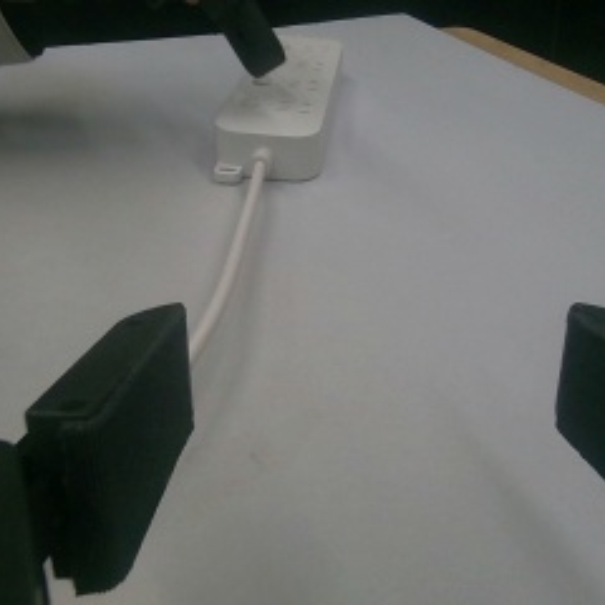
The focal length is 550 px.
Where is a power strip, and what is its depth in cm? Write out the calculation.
Location: (278, 107)
Edge pixels: (223, 109), (331, 109)
Apparent span = 331 - 223 = 108 px
Actual span ~ 7.1 cm
Distance = focal length * actual span / apparent span = 550 * 7.1 / 108 = 36.2 cm
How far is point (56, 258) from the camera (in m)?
0.278
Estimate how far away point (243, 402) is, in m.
0.216
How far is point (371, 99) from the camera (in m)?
0.464
